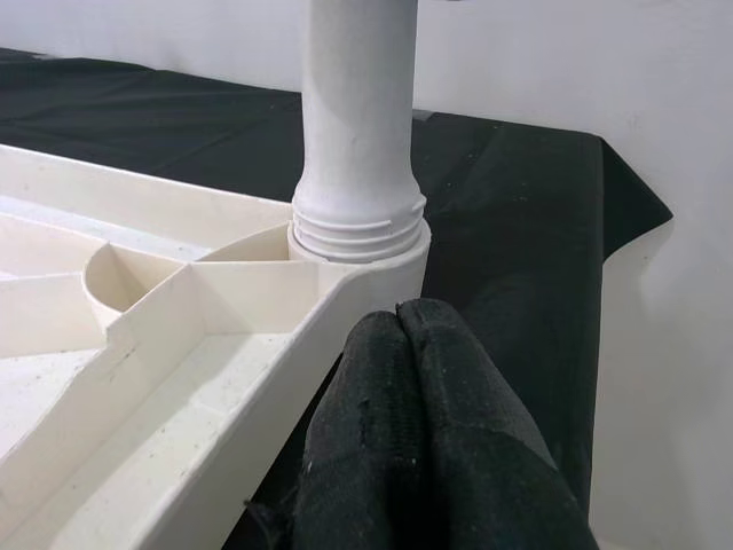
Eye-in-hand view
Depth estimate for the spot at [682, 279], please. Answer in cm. 46.0 centimetres
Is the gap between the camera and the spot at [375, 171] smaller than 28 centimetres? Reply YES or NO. YES
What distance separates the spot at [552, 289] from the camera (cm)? 25.2 centimetres
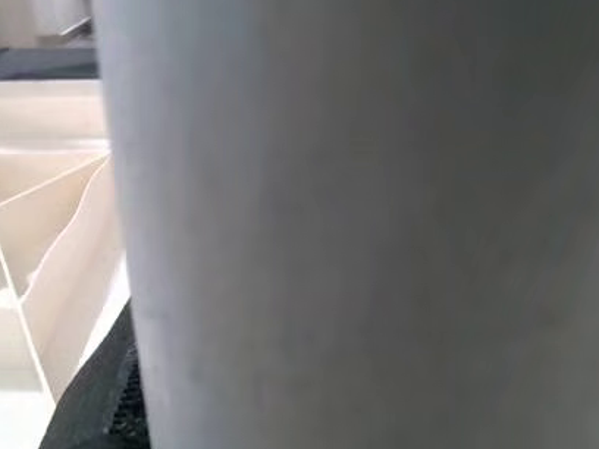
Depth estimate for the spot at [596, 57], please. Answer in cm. 4.1 centimetres
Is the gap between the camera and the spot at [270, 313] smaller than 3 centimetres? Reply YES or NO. NO
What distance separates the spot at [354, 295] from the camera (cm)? 4.9 centimetres
